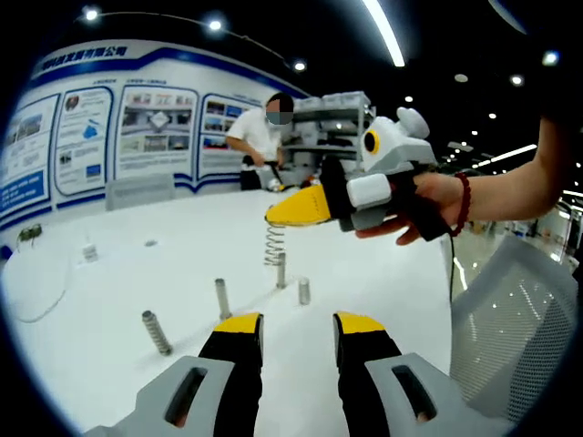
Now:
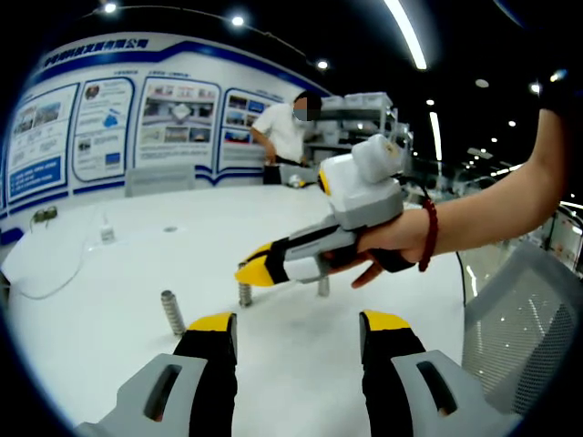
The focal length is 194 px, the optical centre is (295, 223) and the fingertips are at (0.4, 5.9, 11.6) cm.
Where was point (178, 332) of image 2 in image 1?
[164, 350]
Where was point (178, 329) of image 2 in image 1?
[163, 346]
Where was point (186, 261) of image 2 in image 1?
[167, 277]
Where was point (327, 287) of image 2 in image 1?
[308, 295]
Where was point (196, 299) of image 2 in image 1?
[178, 316]
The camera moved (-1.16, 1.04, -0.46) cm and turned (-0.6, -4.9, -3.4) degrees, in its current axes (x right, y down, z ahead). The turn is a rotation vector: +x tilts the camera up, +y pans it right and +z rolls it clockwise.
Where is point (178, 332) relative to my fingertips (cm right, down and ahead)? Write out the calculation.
Match in image 1: (164, 350)
Lens distortion: too large to triangulate
Depth: about 15.1 cm
Right of the camera: about -12.1 cm
Down from the camera: about 11.4 cm
From the fingertips = (right, down, depth) - fingertips = (-12.1, 11.4, 15.1) - (0.4, 5.9, 11.6) = (-12.5, 5.5, 3.5) cm
Would the fingertips close on that exact spot? no
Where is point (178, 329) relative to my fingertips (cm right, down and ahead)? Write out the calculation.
Match in image 1: (163, 346)
Lens distortion: too large to triangulate
Depth: about 15.0 cm
Right of the camera: about -11.9 cm
Down from the camera: about 10.9 cm
From the fingertips = (right, down, depth) - fingertips = (-11.9, 10.9, 15.0) - (0.4, 5.9, 11.6) = (-12.3, 5.0, 3.4) cm
Would the fingertips close on that exact spot? no
